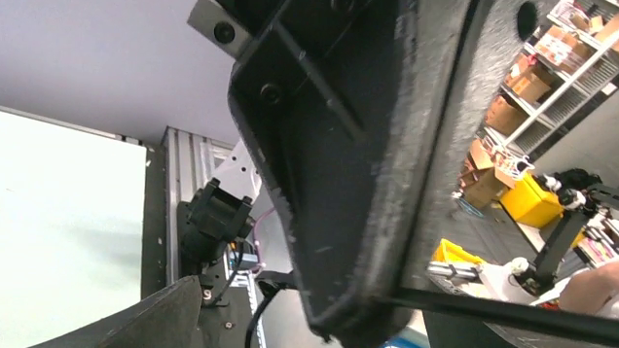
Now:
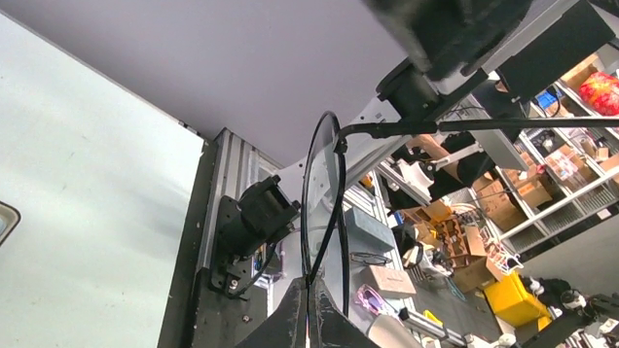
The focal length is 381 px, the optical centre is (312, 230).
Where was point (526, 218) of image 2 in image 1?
[527, 116]
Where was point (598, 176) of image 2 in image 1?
[595, 50]
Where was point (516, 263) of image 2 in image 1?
[526, 165]
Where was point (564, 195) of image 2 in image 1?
[562, 81]
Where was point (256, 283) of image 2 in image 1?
[233, 284]
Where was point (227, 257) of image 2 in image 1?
[195, 267]
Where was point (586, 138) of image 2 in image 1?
[575, 12]
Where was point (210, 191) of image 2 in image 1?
[166, 201]
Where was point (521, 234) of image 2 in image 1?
[525, 134]
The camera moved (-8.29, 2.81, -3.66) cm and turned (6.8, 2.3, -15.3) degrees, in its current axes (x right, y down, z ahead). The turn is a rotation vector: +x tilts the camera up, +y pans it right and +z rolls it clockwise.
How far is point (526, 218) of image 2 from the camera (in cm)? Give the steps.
Match in image 1: (527, 116)
Lens distortion: small
Corrected for the turn = (527, 116) rotated by (-6.8, -2.3, 15.3) degrees = (519, 221)
Parallax in x = 519 - 526 = -7 px, too small to triangulate
Estimated depth ≈ 406.1 cm
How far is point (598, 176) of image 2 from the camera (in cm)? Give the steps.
Match in image 1: (595, 50)
Lens distortion: small
Corrected for the turn = (595, 50) rotated by (-6.8, -2.3, 15.3) degrees = (592, 179)
Parallax in x = 592 - 598 = -6 px, too small to triangulate
Estimated depth ≈ 351.0 cm
